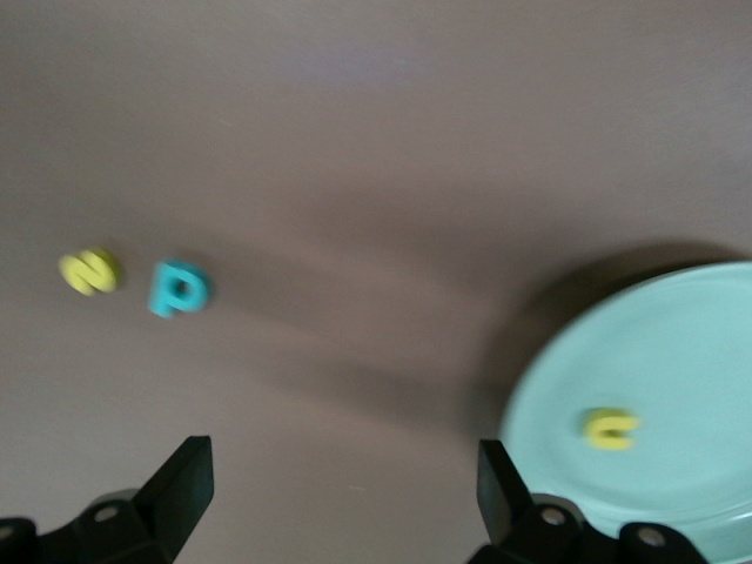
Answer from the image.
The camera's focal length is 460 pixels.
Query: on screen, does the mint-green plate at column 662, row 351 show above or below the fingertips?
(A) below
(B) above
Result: (B) above
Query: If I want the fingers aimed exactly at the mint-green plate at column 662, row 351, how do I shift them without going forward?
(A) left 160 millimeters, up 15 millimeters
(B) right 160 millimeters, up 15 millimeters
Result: (B) right 160 millimeters, up 15 millimeters
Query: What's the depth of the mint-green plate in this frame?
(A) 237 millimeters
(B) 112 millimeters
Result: (A) 237 millimeters
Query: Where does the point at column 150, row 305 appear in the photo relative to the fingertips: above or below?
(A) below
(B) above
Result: (B) above
